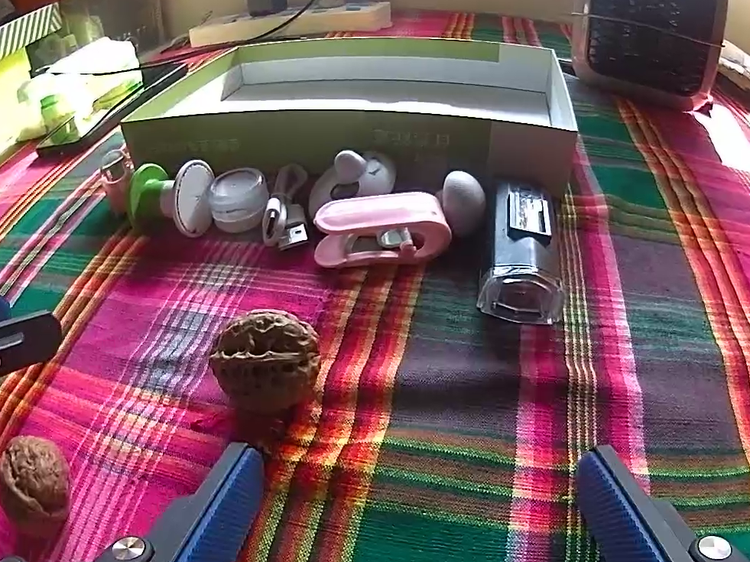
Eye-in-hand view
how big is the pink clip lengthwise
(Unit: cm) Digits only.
4.4
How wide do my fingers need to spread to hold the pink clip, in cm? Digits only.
2.4
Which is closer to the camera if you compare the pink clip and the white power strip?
pink clip
